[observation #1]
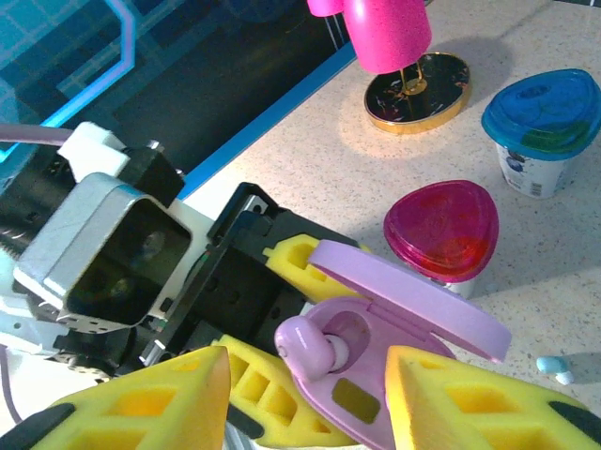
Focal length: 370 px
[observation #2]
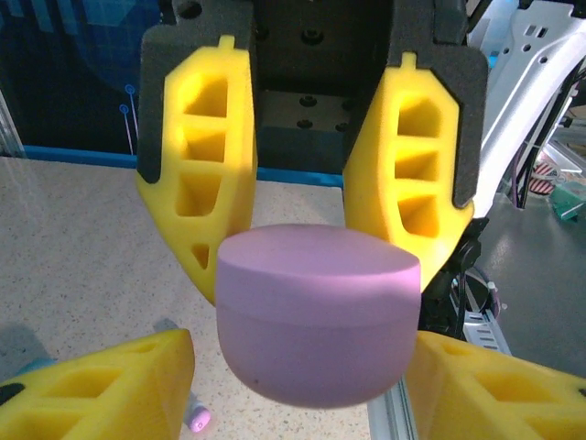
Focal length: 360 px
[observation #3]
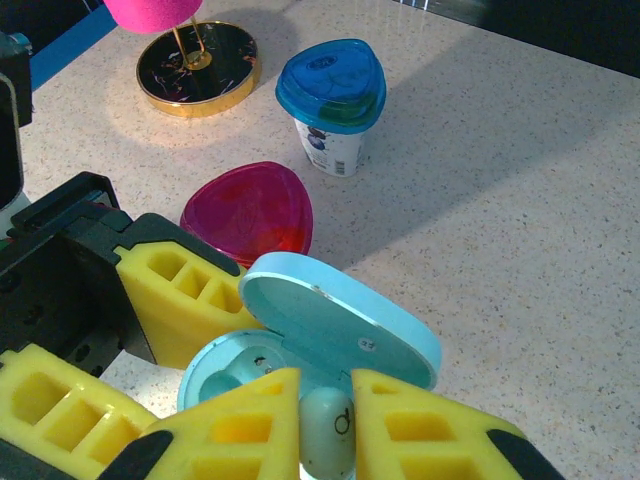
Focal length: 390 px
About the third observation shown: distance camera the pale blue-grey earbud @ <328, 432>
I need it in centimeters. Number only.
8.6

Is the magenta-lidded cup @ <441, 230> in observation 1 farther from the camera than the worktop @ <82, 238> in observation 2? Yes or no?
No

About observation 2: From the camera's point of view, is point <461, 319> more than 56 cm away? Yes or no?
No

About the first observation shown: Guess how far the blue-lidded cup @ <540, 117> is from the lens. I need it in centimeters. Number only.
33.4

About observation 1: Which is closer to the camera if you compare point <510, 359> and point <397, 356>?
point <397, 356>

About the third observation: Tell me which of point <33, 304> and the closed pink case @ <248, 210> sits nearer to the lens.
point <33, 304>

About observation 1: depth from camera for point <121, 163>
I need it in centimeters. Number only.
13.5

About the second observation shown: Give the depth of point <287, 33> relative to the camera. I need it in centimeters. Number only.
10.4

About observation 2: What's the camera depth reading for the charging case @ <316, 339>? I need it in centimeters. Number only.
5.2

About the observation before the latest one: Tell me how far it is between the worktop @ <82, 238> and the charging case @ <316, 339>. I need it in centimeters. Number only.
55.0

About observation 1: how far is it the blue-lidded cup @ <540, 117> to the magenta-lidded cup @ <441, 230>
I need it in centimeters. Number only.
14.4

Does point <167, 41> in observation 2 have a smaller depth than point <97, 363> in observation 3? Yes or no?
Yes

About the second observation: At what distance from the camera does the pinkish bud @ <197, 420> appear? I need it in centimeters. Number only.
31.4

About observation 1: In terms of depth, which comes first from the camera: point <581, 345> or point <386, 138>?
point <581, 345>

